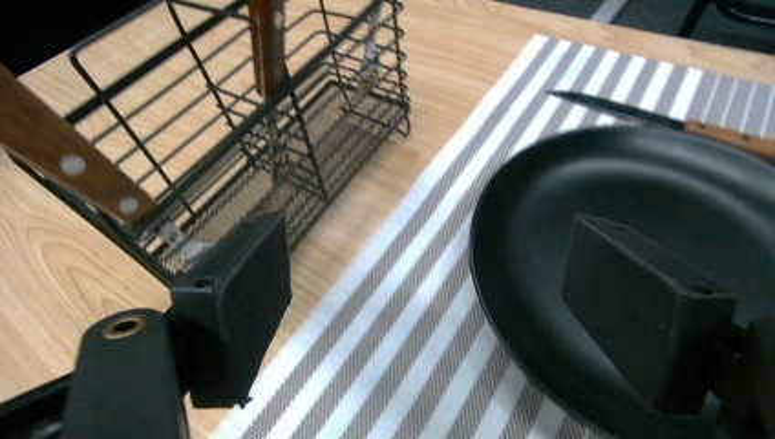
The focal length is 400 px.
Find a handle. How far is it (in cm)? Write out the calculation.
Position in the image: (41, 139)
Opposite edges: (43, 174), (78, 134)
Size in the image = sqrt((78 - 43)^2 + (174 - 134)^2) = 53 px
Real size: about 1.5 cm
Depth = focal length * real size / size in the image = 400 * 1.5 / 53 = 11.3 cm
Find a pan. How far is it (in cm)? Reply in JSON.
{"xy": [660, 180], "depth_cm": 26.6}
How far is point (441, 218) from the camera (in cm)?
28.3
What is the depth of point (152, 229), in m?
0.16
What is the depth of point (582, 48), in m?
0.38
